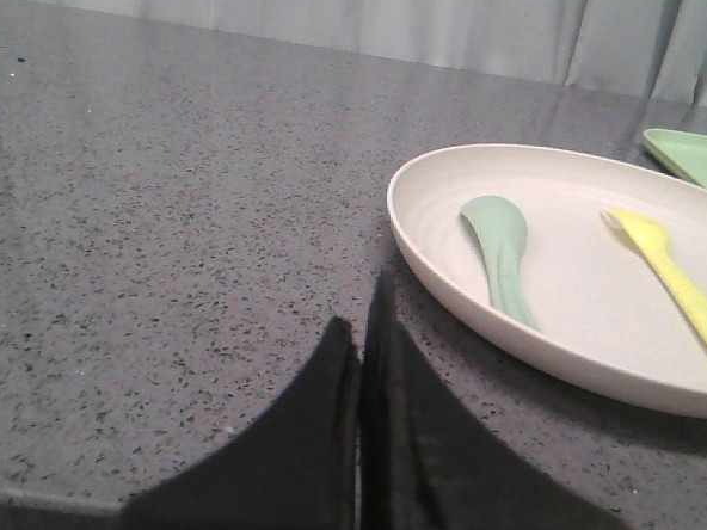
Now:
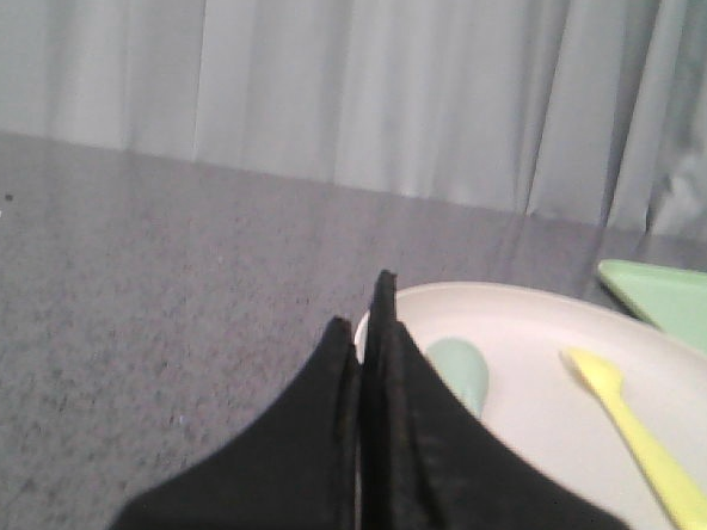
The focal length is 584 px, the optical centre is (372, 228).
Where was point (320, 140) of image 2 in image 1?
[344, 3]
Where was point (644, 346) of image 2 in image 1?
[694, 206]
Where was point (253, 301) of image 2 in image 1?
[280, 161]
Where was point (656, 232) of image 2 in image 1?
[703, 104]
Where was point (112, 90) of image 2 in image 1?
out of view
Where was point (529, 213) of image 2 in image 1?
[569, 83]
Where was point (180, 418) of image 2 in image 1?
[211, 264]
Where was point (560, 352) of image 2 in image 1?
[602, 212]
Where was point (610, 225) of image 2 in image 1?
[655, 96]
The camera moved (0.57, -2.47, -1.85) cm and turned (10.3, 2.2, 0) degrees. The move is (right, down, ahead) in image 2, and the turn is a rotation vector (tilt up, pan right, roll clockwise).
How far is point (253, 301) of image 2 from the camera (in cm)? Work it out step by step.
Match in image 1: (280, 161)
Lens distortion: small
Corrected for the turn = (280, 161) rotated by (-10.3, -2.2, 0) degrees = (257, 266)
Shift in y = 266 - 301 = -35 px
Pixels from centre = 266 - 228 = 38 px
Depth = (focal length * move down - pixels from centre * move ahead) / shift = (584 * (-2.47) - 38 * (-1.85)) / (-35) = (-1442.48 - (-70.3)) / (-35) = -1372.18 / (-35) = 39.2 cm
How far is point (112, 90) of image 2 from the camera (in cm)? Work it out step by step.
Match in image 1: out of view, so can't triangulate
Depth ≈ 73.2 cm
